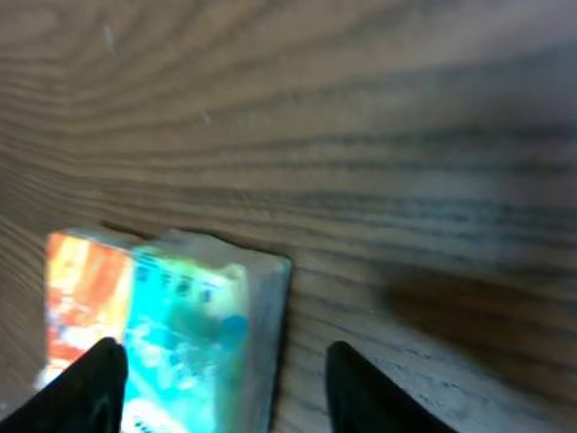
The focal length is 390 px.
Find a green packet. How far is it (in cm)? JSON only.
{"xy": [209, 284], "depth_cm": 11.0}
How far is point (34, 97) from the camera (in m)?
0.219
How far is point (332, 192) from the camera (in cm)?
11.9
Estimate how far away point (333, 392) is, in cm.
8.9
